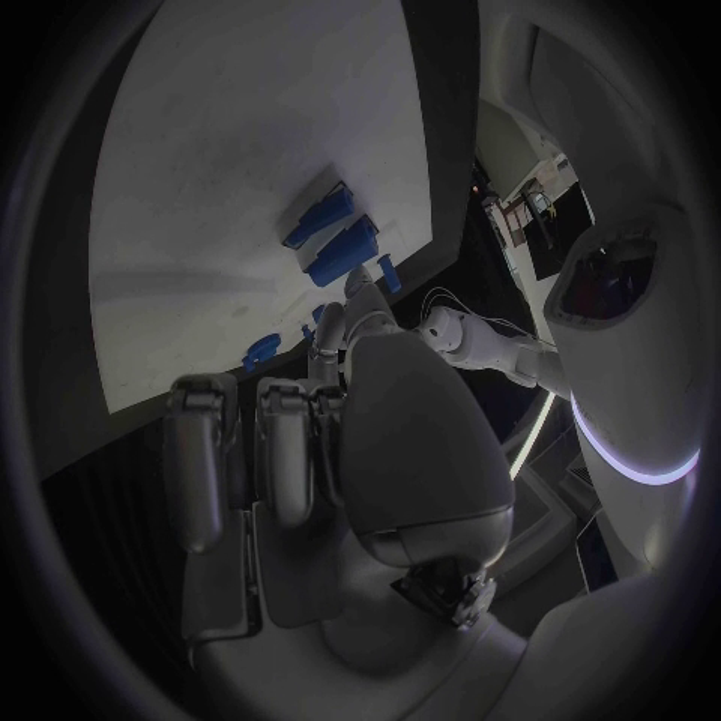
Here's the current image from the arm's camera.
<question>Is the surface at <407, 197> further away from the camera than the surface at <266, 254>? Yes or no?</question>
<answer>yes</answer>
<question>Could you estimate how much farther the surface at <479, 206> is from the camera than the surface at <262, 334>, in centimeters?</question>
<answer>101.3 centimeters</answer>
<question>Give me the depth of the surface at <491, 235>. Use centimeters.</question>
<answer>131.5 centimeters</answer>
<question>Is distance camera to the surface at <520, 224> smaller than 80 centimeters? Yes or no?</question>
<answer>no</answer>
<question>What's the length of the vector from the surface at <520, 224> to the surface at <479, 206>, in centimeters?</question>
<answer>118.6 centimeters</answer>
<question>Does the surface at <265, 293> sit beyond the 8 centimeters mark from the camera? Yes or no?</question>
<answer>yes</answer>
